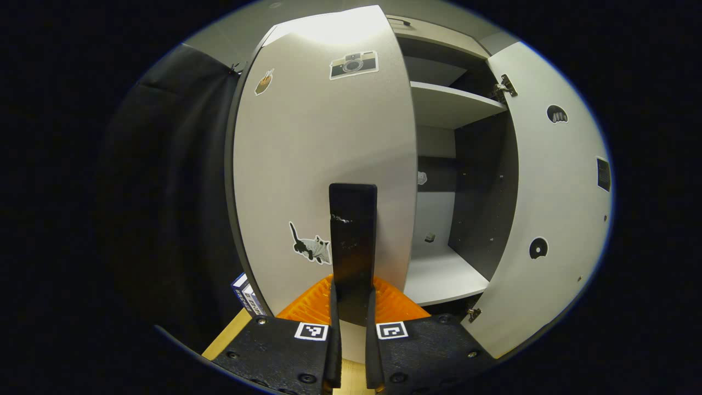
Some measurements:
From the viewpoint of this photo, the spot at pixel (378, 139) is 0.121 meters away.
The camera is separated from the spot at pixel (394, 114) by 0.111 meters.
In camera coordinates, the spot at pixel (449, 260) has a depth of 0.415 meters.
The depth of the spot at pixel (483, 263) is 0.304 meters.
